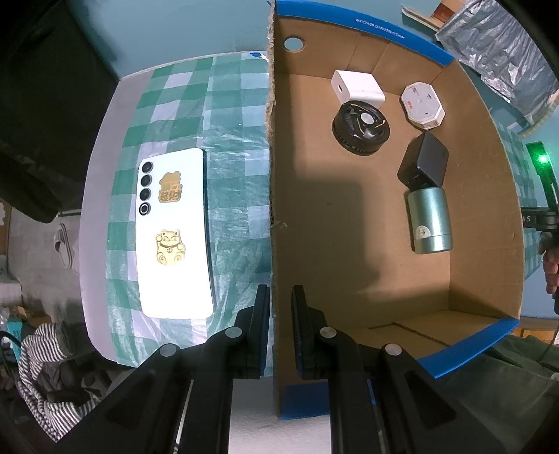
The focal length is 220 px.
Tell me if point 339,144 is farther away than point 141,250. True or false?
Answer:
true
Point 166,299 is how far from point 318,353?
Answer:
Roughly 155 mm in a straight line.
Length of the straight line joining point 339,144 and point 109,215?
Answer:
Straight line: 260 mm.
What depth does the camera see point 109,215 at?
Answer:
179 mm or so.
How far away from the viewer does point 287,160 sit?
Answer:
Around 197 mm.
Depth check: is point 166,299 in front of point 318,353 from the camera's point of view? True or false?
Answer:
false
For this image, determine the depth of point 159,295.
Answer:
Point 159,295 sits about 172 mm away.
Give the 3D distance separating point 159,295 and point 287,160.
Answer:
Approximately 177 mm.
